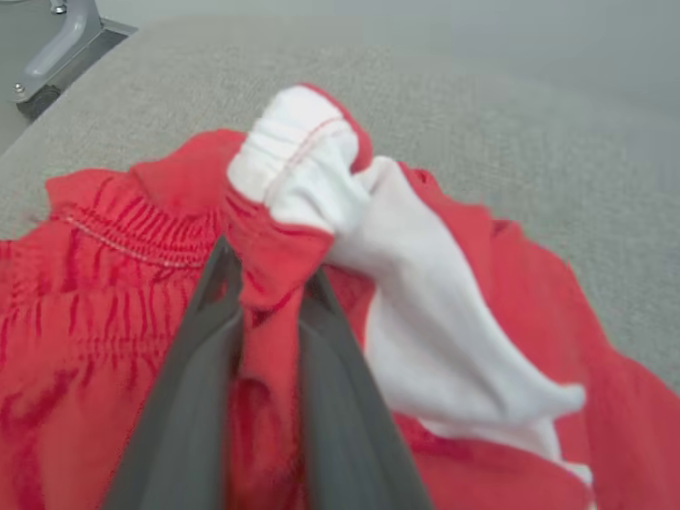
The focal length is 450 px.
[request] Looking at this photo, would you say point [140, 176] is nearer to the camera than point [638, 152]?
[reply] Yes
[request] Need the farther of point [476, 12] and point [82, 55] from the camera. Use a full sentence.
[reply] Measured from the camera, the farther of point [476, 12] and point [82, 55] is point [82, 55].
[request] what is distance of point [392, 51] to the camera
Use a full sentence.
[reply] Point [392, 51] sits 27.9 centimeters from the camera.
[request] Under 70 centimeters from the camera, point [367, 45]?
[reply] Yes
